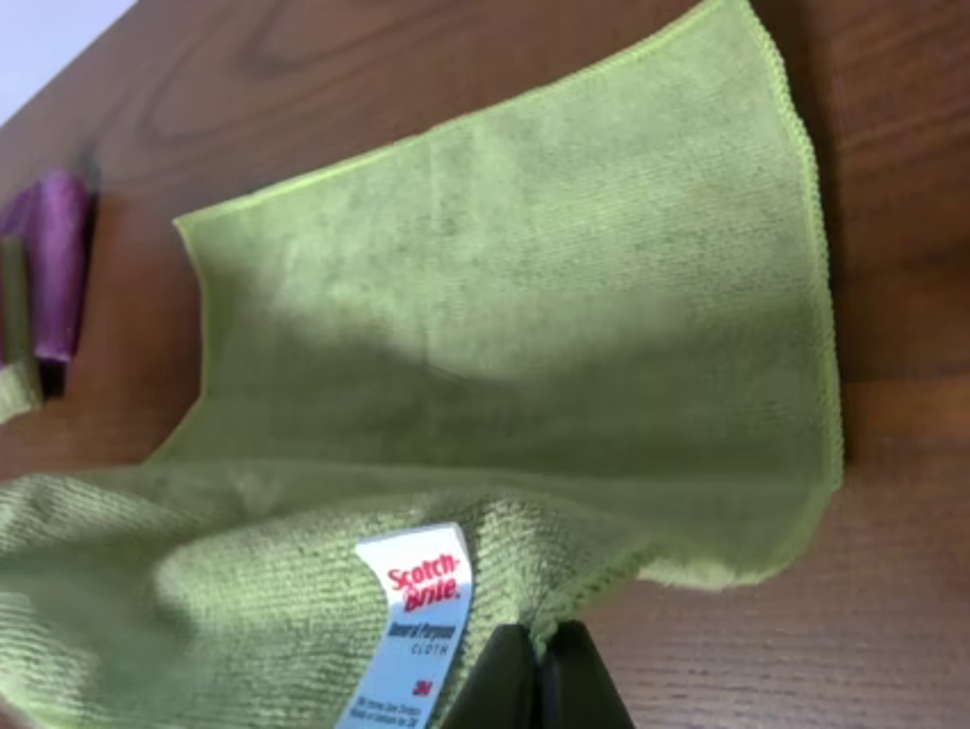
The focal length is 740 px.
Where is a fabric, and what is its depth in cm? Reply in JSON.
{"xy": [46, 215], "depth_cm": 48.0}
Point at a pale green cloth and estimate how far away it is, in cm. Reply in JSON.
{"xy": [518, 315], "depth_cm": 26.0}
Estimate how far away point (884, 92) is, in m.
0.199
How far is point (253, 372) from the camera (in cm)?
35.2
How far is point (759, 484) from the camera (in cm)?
20.2
